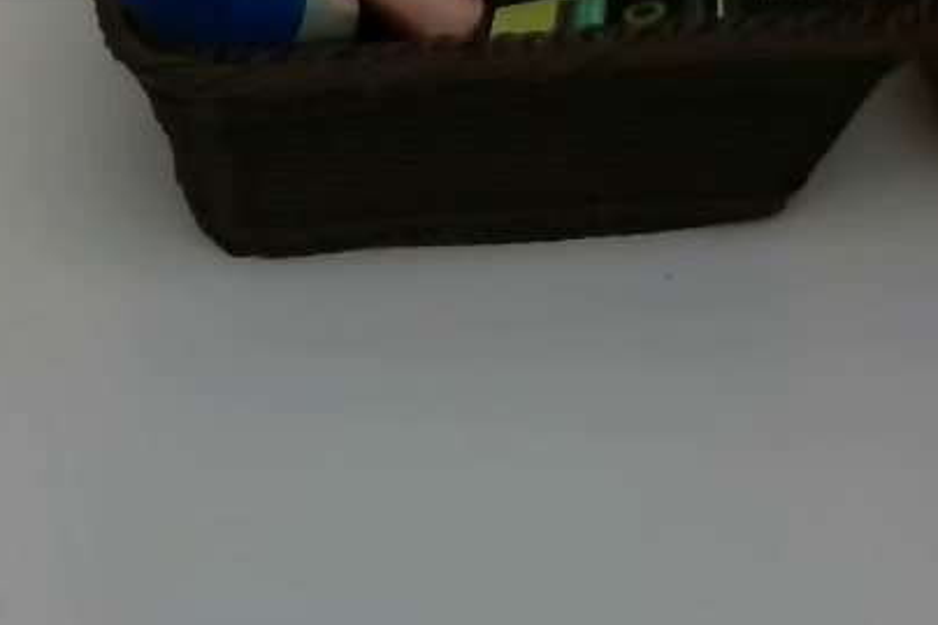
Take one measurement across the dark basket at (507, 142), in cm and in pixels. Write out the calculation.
True span ≈ 24.8 cm
Edge pixels: (154, 112), (855, 112)
Apparent span = 855 - 154 = 701 px
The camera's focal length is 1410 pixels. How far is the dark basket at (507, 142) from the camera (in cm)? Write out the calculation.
Distance from the camera = focal length · true span / apparent span = 1410 · 24.8 / 701 = 49.9 cm
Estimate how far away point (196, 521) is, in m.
0.46
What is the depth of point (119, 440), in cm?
48.1
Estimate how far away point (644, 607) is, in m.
0.45
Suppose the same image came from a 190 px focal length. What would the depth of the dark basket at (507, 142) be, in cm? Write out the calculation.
Distance from the camera = focal length · true span / apparent span = 190 · 24.8 / 701 = 6.7 cm
